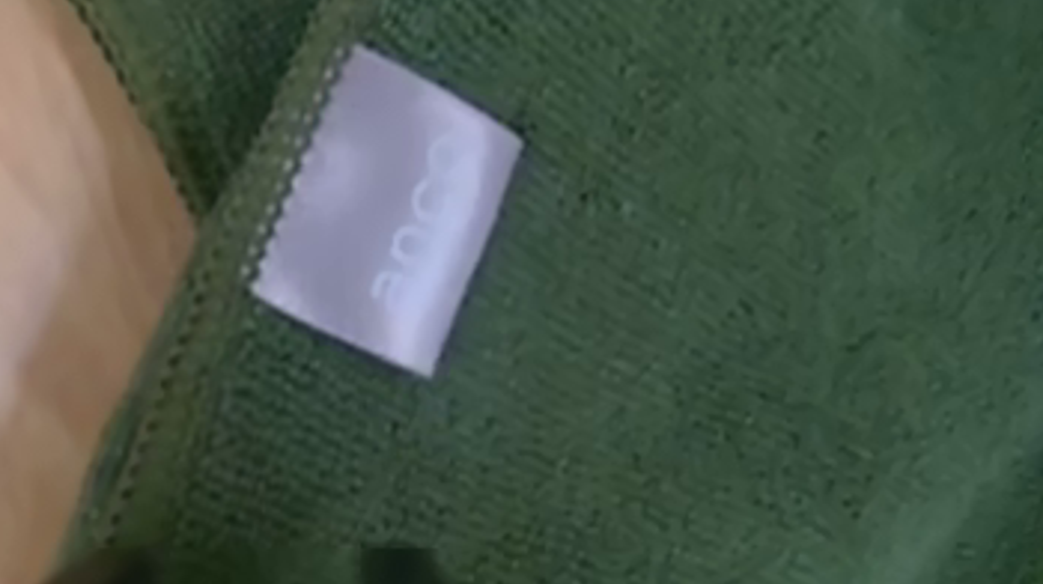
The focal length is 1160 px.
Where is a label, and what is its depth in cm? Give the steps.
Location: (382, 213)
Edge pixels: (336, 339), (443, 90)
Apparent size = sqrt((443 - 336)^2 + (339 - 90)^2) = 271 px
Physical size ≈ 3.2 cm
Distance = focal length * physical size / apparent size = 1160 * 3.2 / 271 = 13.7 cm
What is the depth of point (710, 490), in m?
0.17
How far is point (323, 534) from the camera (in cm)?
13.7
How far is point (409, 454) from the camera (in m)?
0.14
